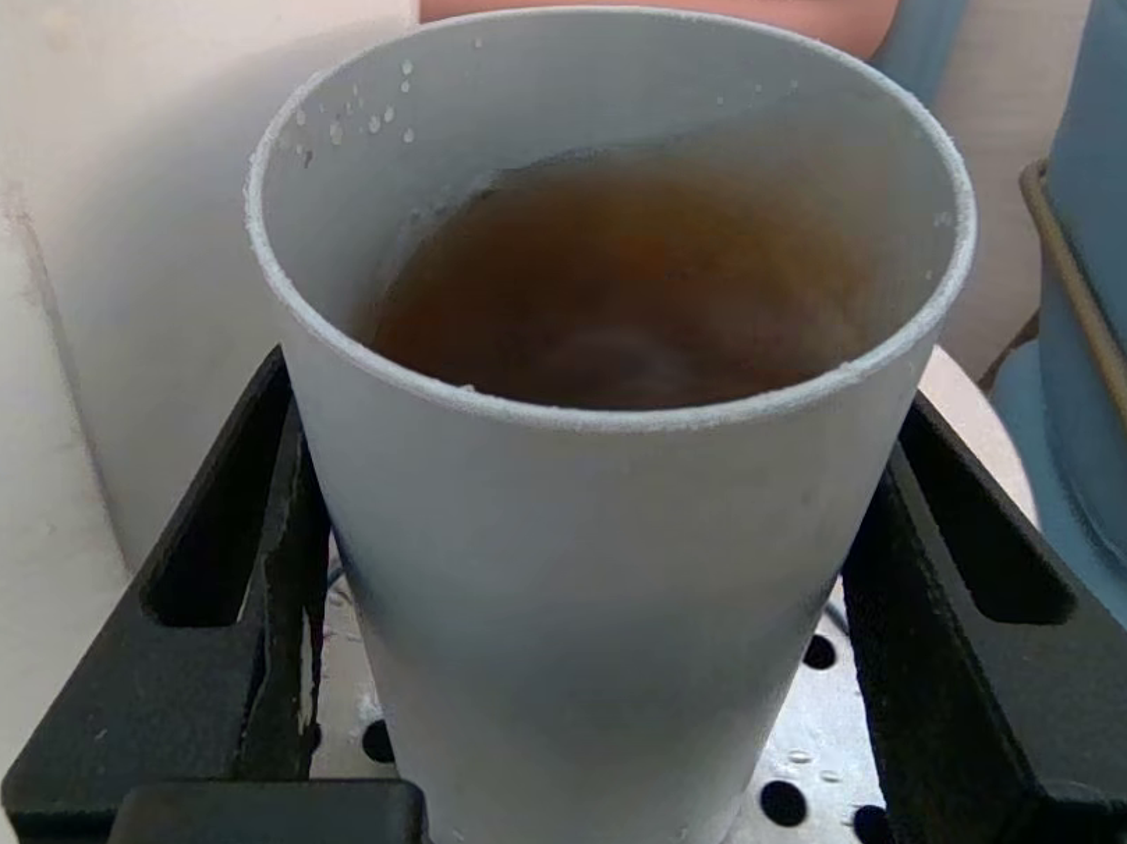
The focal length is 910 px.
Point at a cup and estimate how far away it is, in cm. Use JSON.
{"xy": [594, 552], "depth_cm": 6.7}
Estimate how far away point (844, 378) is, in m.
0.062
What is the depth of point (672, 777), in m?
0.095
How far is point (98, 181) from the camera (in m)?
0.094
